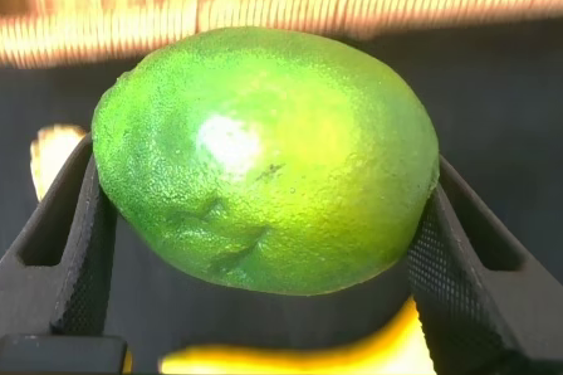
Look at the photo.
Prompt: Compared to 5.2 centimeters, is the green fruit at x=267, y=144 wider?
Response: Yes.

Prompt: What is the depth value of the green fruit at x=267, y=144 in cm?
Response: Around 7.8 centimeters.

